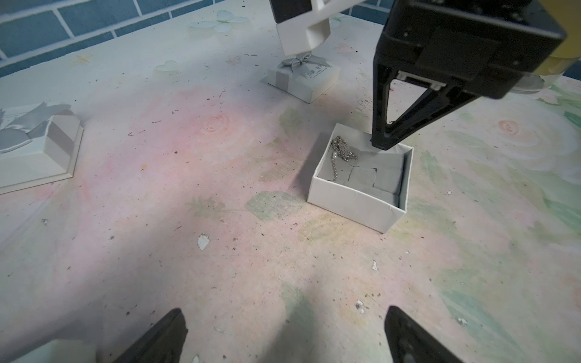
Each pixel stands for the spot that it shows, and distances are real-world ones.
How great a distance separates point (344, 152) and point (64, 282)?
9.44 inches

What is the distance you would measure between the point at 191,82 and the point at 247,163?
165 millimetres

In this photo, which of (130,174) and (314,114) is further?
(314,114)

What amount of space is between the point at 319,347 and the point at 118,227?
172mm

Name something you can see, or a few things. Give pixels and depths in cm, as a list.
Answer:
- jewelry box (355, 201): 15.8 cm

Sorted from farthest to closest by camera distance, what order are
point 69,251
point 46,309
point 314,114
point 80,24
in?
point 80,24
point 314,114
point 69,251
point 46,309

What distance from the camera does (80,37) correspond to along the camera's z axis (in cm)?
34.0

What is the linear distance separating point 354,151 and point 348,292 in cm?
12.0

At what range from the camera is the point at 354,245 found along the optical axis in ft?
0.54

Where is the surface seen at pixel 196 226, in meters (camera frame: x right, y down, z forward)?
(-0.071, 0.025, 0.167)

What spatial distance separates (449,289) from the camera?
0.490 feet

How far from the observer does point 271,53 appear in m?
0.34

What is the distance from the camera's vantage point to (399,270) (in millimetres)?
154

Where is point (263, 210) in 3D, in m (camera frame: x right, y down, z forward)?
(-0.018, 0.014, 0.176)

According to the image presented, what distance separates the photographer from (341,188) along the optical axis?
0.508 feet

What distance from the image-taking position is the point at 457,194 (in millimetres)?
196

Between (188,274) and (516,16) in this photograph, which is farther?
(188,274)

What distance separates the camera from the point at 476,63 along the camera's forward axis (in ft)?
0.28
